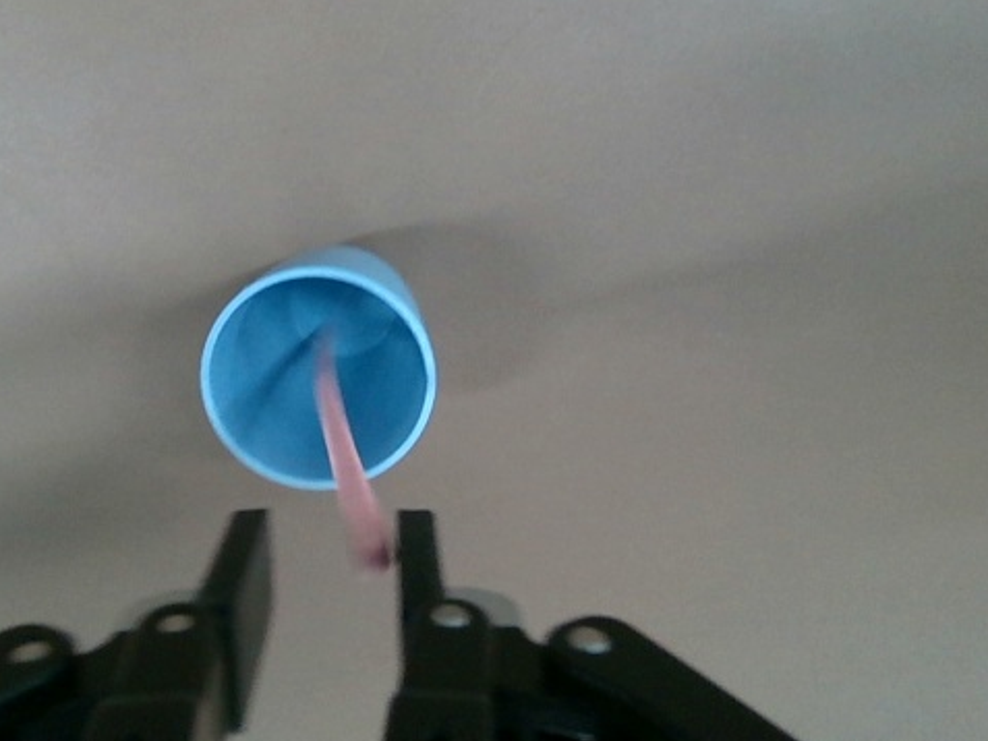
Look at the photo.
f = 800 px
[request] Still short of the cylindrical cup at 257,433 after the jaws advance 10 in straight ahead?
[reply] No
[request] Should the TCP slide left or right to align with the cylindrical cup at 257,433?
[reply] left
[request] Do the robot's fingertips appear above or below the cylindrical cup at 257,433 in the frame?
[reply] Below
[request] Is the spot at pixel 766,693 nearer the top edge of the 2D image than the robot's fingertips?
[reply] No
